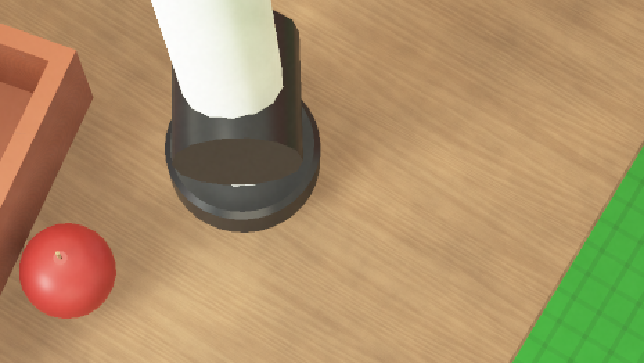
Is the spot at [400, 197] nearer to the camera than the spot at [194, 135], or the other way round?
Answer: The spot at [194, 135].
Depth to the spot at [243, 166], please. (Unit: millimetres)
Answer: About 838 mm.
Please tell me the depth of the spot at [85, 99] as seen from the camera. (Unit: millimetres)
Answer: About 948 mm.
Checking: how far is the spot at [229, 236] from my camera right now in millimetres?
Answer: About 931 mm.
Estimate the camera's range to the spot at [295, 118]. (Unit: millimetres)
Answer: About 823 mm.
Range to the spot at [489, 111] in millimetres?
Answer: About 963 mm.
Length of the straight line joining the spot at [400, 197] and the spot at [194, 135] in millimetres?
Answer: About 191 mm.
